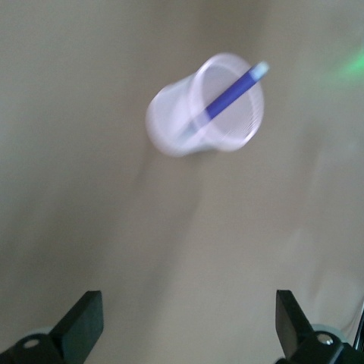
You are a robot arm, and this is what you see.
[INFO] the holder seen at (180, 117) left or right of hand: left
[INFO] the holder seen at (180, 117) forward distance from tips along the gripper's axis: 146 millimetres
